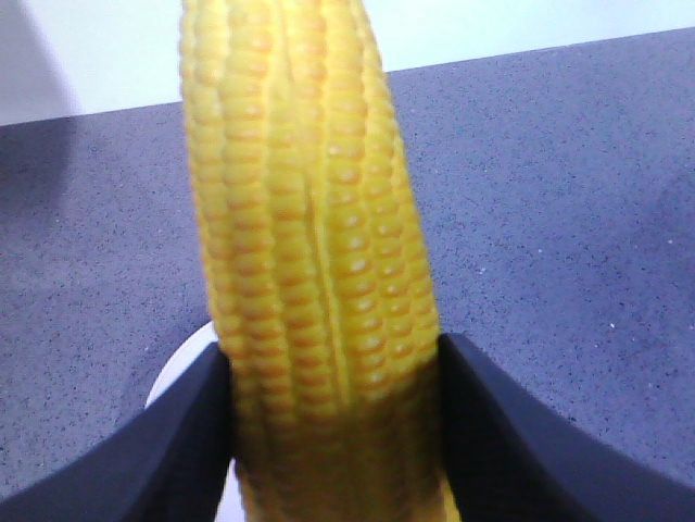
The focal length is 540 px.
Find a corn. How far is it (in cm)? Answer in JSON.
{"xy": [324, 312], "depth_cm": 9.3}
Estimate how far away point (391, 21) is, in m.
0.58
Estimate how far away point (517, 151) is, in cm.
51.1
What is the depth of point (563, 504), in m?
0.06
